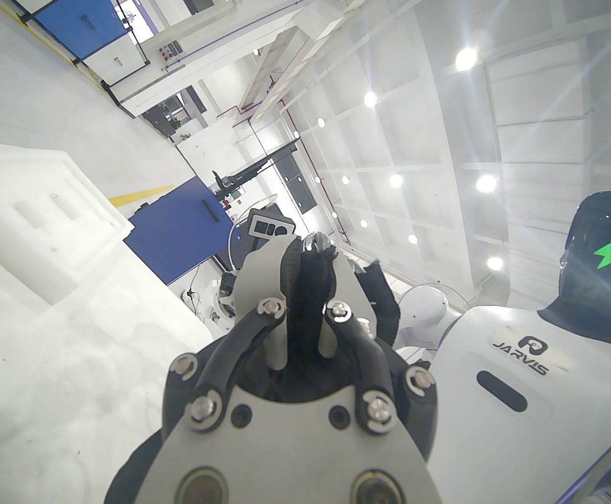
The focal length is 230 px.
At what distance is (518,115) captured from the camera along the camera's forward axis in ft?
7.361

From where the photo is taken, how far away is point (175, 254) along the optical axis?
3.964 ft

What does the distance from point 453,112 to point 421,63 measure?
763mm

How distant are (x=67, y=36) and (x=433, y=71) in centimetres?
472.8

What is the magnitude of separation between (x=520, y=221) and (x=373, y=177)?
2692mm

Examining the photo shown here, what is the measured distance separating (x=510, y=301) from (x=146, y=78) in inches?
284.70

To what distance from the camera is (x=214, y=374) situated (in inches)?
2.65

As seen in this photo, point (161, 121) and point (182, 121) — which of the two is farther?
point (182, 121)

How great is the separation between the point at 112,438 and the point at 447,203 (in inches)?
176.61

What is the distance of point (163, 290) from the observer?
1.831 ft

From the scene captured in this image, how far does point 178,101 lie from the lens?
18.287 feet

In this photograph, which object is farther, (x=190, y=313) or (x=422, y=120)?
(x=422, y=120)

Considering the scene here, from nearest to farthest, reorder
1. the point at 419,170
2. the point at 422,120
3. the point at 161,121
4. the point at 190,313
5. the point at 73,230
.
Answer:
the point at 73,230
the point at 190,313
the point at 422,120
the point at 419,170
the point at 161,121

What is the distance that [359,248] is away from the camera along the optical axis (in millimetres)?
6872

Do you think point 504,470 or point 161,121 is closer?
point 504,470

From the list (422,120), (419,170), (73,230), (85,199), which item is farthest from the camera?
(419,170)

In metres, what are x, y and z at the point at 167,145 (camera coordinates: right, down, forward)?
(-3.123, -2.779, 5.572)

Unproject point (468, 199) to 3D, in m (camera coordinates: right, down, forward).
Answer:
(2.655, -0.860, 3.327)

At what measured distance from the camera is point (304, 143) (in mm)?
6564

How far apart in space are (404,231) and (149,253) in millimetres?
4902

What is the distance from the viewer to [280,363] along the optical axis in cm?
9.5

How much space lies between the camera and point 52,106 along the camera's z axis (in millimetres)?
1825

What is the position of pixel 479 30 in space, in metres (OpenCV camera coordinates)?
(1.910, -2.295, 2.028)
